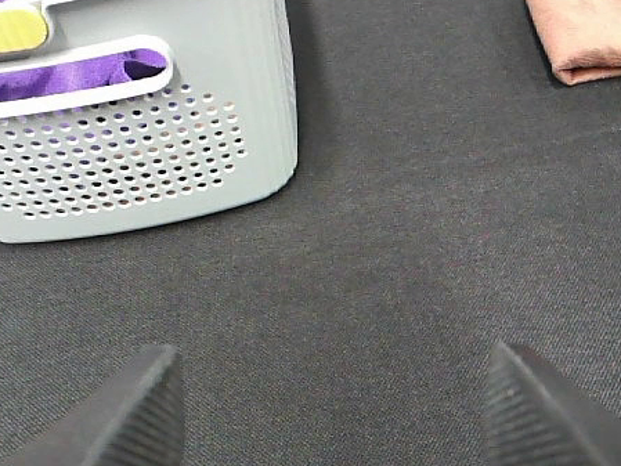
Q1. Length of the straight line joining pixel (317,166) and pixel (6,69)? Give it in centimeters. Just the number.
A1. 22.6

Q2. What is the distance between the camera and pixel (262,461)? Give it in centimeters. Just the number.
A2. 36.6

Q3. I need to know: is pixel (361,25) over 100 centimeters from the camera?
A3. No

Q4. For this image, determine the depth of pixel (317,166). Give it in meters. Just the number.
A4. 0.497

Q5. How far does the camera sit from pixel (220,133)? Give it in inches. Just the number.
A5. 16.2

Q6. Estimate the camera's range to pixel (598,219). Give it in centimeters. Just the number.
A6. 44.2

